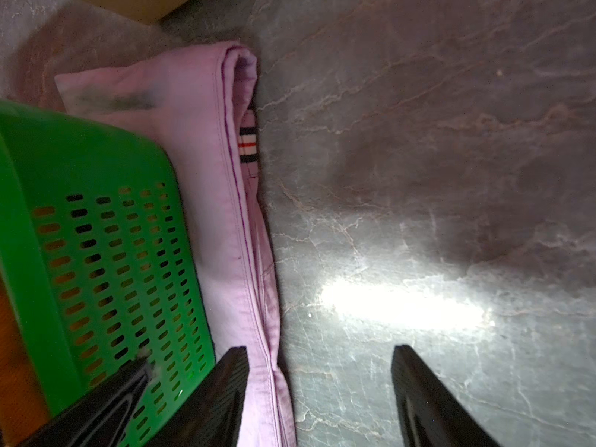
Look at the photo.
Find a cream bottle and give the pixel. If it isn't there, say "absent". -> absent
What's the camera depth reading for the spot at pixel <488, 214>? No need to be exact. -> 11 cm.
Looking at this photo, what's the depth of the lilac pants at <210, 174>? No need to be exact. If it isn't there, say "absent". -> 15 cm.
